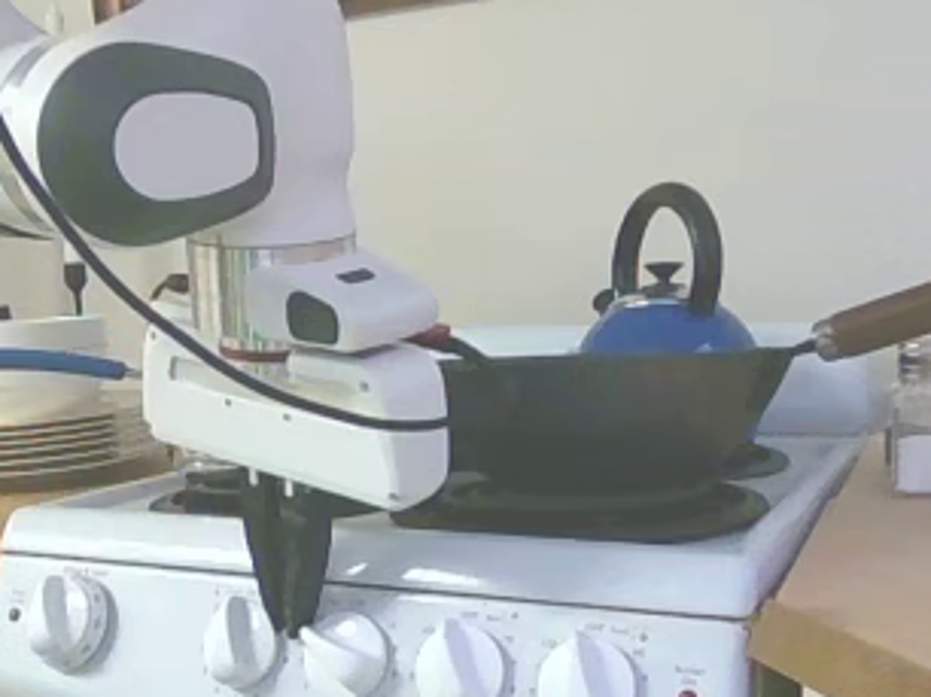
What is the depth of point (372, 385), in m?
0.56
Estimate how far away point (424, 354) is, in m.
0.58
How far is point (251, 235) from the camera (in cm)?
57.1
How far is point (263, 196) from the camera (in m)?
0.55
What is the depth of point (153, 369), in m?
0.68
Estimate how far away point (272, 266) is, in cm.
57.4
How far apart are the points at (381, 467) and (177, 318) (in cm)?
16.0
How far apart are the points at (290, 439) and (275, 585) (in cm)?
9.5
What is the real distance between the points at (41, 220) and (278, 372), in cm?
14.1
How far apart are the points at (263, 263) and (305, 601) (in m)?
0.20
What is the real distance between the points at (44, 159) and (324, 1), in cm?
15.7
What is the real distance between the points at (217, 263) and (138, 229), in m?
0.07
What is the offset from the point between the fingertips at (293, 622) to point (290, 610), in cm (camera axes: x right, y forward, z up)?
0.0, -1.8, 1.0
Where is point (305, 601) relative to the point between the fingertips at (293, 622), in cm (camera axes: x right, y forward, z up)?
0.8, -1.4, 1.4
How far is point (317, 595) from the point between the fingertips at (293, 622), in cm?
2.3
